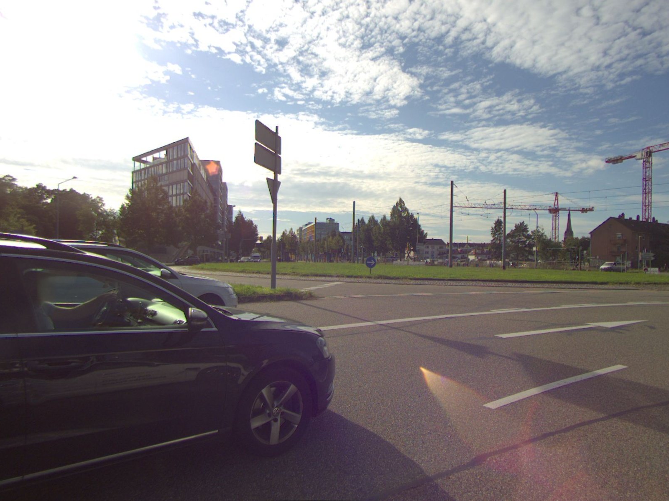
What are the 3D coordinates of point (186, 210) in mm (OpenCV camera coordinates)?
(-24956, -6427, 68044)

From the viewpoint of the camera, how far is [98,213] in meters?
53.9

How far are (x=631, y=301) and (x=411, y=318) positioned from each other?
8.38m

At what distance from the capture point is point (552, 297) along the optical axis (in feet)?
45.8

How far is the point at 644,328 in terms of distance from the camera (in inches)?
332

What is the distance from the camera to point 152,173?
205 feet

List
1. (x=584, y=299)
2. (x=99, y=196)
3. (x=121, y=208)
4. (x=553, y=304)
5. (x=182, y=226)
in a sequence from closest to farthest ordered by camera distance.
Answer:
1. (x=553, y=304)
2. (x=584, y=299)
3. (x=99, y=196)
4. (x=121, y=208)
5. (x=182, y=226)

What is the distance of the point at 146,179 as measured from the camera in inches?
2468

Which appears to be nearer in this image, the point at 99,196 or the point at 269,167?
the point at 269,167

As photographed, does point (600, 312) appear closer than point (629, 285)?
Yes

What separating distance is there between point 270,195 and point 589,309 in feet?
30.9

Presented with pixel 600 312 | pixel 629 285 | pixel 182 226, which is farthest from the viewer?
pixel 182 226

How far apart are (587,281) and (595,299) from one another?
27.1ft

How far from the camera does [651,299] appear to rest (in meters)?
13.6

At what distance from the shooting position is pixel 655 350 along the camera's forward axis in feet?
21.8

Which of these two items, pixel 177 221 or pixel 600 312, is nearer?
pixel 600 312

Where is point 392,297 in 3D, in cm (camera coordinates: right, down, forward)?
(176, 138, 1273)

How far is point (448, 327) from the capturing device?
8.22 metres

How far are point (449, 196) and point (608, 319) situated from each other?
3376 centimetres

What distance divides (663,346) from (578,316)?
2941 millimetres

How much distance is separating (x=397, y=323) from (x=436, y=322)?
93 centimetres

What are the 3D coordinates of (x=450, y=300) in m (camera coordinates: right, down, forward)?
(3.38, 1.42, 12.23)

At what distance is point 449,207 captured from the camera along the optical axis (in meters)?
42.2
